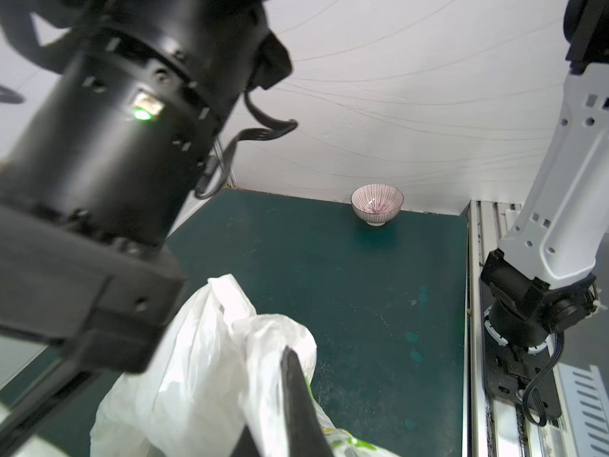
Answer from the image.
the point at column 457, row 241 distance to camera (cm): 54.6
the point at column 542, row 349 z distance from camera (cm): 37.8
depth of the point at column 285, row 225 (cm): 66.6
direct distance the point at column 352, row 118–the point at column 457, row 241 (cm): 33.6
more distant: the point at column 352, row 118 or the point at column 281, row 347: point at column 352, row 118
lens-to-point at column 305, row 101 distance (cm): 63.1
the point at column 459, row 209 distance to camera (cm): 64.6
